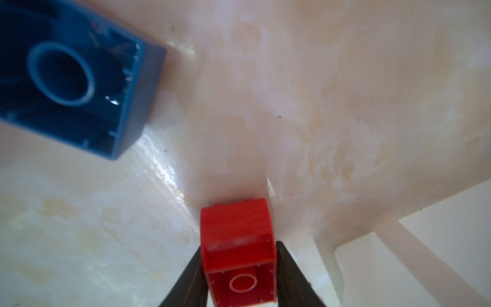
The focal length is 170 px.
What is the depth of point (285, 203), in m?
0.094
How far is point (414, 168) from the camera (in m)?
0.094
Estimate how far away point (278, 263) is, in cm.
7.7
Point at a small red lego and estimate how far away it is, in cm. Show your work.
Pixel: (237, 237)
Edge pixels: (202, 259), (276, 249)
Size in the image = sqrt((276 - 202)**2 + (259 - 249)**2) = 75 px
Physical size ~ 3.1 cm
Depth = focal length * physical size / size in the image = 170 * 3.1 / 75 = 7.0 cm
